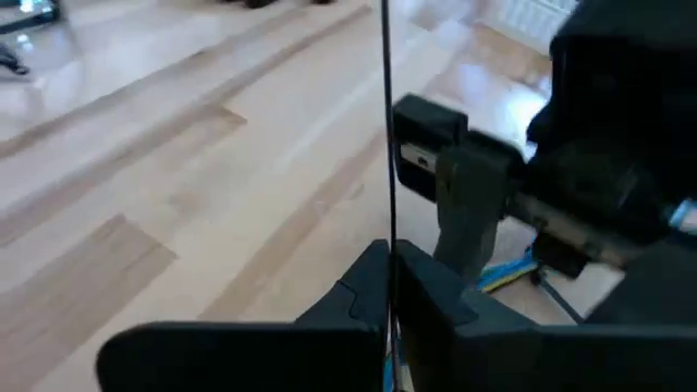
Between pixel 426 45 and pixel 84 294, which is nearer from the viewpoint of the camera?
pixel 84 294

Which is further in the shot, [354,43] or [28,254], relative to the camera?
[354,43]

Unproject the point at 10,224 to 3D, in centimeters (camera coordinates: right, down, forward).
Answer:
(-17.0, 1.3, 17.4)

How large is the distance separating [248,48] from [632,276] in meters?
0.313

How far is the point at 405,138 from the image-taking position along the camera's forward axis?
0.178 metres

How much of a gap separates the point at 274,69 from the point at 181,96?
0.266ft

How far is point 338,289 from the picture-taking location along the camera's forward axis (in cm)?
7.4

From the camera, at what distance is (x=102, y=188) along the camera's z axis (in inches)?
7.74

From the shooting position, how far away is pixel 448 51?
0.369 m

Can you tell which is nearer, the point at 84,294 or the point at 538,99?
the point at 84,294

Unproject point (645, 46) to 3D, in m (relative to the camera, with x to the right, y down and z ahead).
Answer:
(0.082, -0.043, 0.098)

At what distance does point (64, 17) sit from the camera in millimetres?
292

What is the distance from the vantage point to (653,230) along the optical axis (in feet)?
0.377

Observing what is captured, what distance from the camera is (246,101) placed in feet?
0.870

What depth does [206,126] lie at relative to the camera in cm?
24.1

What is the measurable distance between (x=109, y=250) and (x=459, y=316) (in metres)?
0.180
